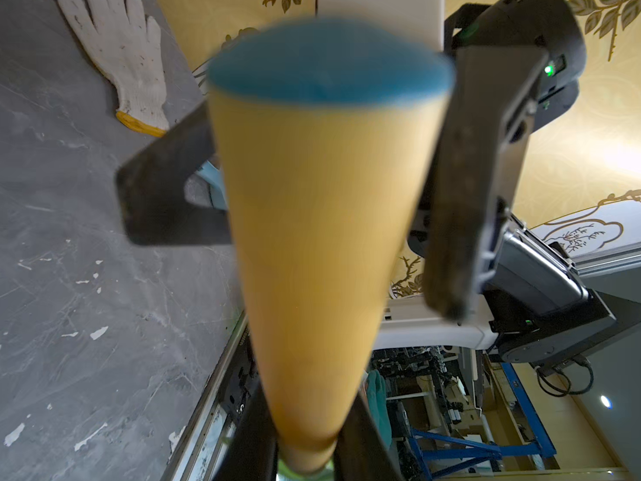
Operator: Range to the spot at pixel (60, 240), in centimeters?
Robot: ~23.9 cm.
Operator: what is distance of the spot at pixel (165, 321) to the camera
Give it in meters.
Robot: ~0.323 m.
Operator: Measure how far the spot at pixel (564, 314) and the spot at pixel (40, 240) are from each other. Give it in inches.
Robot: ~19.8 in.
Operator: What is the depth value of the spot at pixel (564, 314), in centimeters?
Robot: ~32.6 cm.
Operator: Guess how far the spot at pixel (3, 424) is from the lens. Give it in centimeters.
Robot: ~18.2 cm.
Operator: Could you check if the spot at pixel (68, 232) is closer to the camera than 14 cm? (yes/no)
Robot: No.
